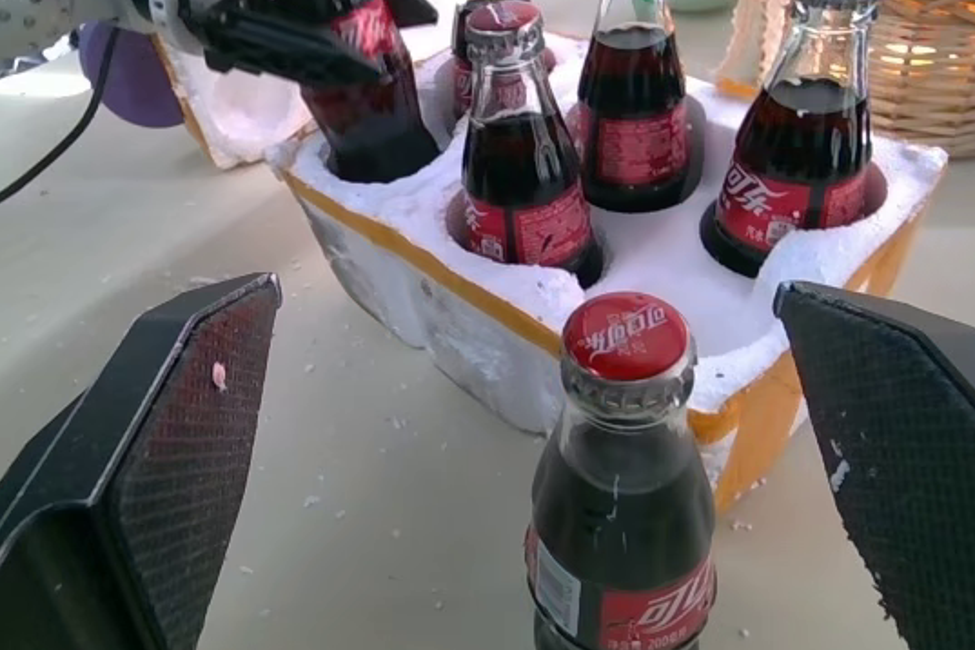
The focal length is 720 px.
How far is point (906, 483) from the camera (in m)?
0.072
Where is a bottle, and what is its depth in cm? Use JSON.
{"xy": [620, 567], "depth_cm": 17.4}
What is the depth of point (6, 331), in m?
0.464
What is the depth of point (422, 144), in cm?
34.8
